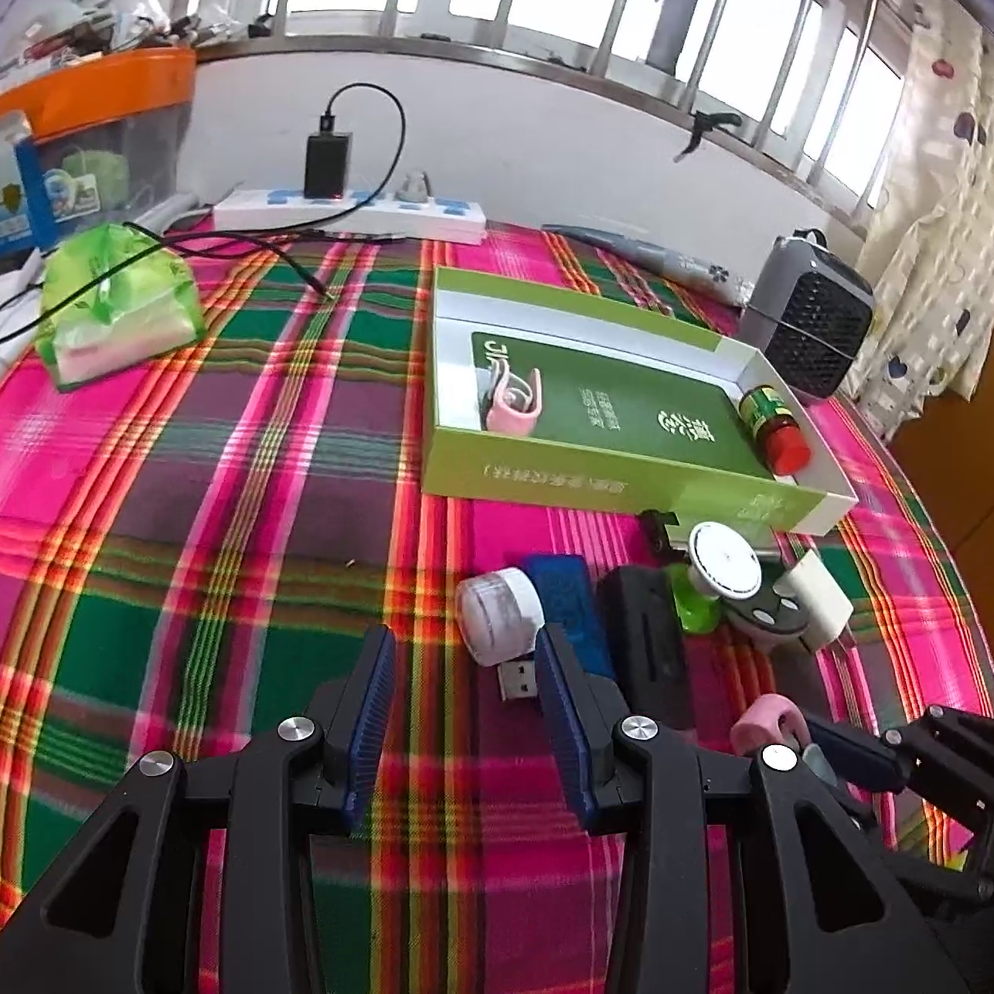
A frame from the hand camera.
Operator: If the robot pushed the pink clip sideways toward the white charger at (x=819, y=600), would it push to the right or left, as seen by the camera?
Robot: right
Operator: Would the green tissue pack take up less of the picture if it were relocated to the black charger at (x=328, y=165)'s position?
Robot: yes
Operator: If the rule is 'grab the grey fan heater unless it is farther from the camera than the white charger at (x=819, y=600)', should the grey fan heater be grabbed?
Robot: no
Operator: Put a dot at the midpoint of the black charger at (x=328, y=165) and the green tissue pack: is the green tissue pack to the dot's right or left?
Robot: left
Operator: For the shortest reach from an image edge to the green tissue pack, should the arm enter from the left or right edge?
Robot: left
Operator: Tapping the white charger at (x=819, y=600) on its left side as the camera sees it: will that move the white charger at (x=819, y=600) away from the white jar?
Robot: yes
